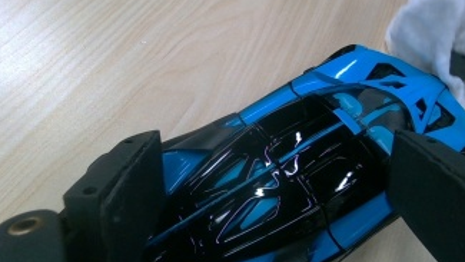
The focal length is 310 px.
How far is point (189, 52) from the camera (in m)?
0.173
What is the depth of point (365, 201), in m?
0.098
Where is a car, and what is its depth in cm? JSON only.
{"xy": [276, 205], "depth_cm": 9.6}
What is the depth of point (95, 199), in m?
0.060
